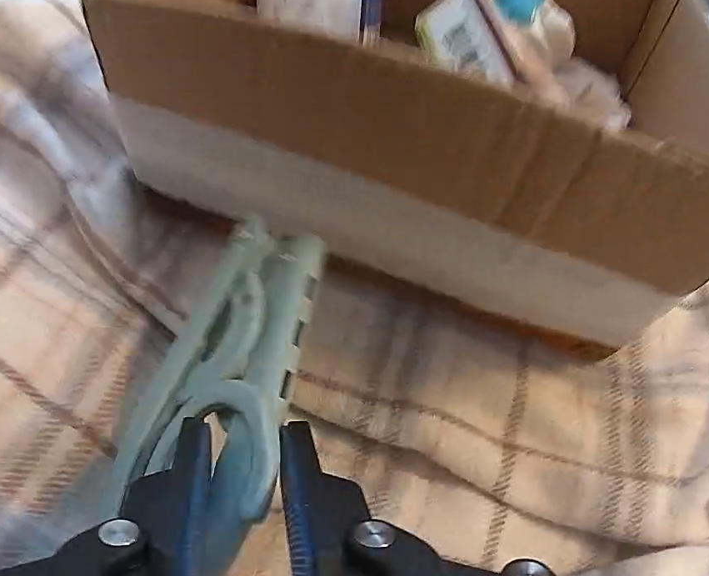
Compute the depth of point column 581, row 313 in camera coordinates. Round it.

0.17 m

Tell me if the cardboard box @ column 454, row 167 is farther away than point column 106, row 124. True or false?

false

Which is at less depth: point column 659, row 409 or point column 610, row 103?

point column 659, row 409

